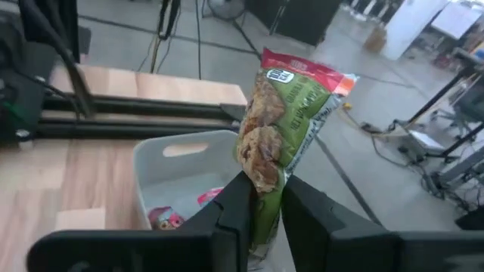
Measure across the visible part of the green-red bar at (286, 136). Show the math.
Physical size ≈ 7.7 cm
Endpoints: (249, 251), (311, 61)
Size in the image = √((311 − 249)² + (251 − 61)²) = 200 px
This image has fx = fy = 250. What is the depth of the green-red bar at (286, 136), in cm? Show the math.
Distance from the camera = focal length × physical size / size in the image = 250 × 7.7 / 200 = 9.6 cm
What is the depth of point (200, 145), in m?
0.33
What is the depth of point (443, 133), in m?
2.85
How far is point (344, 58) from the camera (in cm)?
386.5
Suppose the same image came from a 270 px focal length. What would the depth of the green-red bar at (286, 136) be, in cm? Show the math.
Distance from the camera = focal length × physical size / size in the image = 270 × 7.7 / 200 = 10.4 cm
